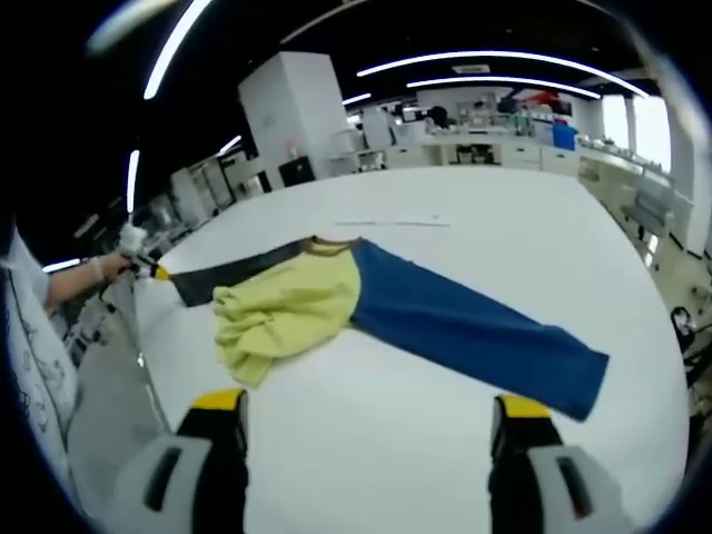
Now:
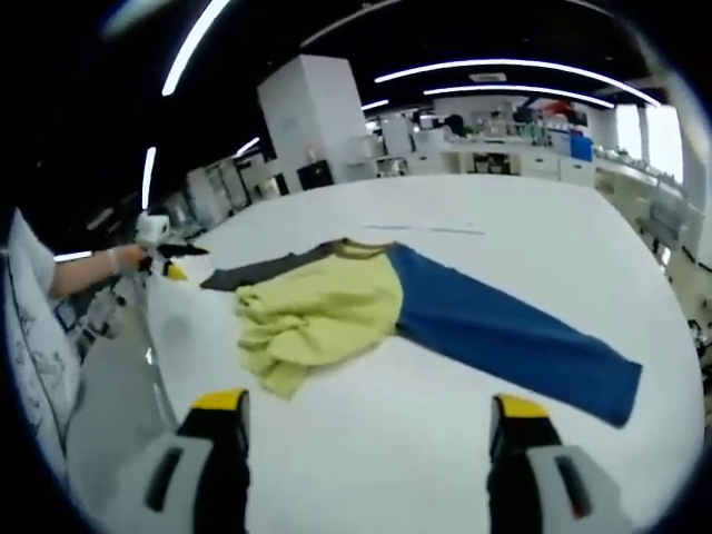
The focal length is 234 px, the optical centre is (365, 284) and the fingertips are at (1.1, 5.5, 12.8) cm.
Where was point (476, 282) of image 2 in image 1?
[433, 274]
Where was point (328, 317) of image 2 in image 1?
[291, 312]
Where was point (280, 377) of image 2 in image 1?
[249, 369]
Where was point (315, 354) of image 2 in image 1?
[278, 347]
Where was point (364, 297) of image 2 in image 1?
[325, 293]
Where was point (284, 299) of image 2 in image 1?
[254, 297]
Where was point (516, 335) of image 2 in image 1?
[470, 326]
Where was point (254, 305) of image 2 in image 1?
[229, 304]
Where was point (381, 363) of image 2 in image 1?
[335, 354]
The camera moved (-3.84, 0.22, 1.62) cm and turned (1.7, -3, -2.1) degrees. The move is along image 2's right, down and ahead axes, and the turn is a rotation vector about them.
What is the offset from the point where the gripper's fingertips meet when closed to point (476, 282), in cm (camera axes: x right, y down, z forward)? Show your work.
Same point in image 1: (433, 274)
Lens distortion: too large to triangulate
Estimated depth ≈ 30.8 cm
Right of the camera ≈ 15.8 cm
Down from the camera ≈ -0.3 cm
From the fingertips = (right, down, depth) − fingertips = (15.8, -0.3, 30.8) − (1.1, 5.5, 12.8) = (14.7, -5.8, 18.0) cm
Is that point where the fingertips would close? no
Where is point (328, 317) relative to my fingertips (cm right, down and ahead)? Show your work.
Same point in image 1: (291, 312)
Lens distortion: too large to triangulate
Estimated depth ≈ 30.1 cm
Right of the camera ≈ -4.9 cm
Down from the camera ≈ 4.4 cm
From the fingertips = (right, down, depth) − fingertips = (-4.9, 4.4, 30.1) − (1.1, 5.5, 12.8) = (-6.0, -1.1, 17.3) cm
Is that point where the fingertips would close? no
